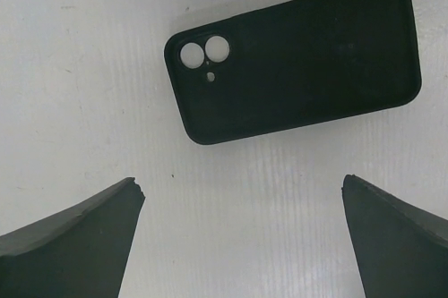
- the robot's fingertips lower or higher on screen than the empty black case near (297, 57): lower
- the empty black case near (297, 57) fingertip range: 10.3 cm
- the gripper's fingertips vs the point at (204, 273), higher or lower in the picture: higher
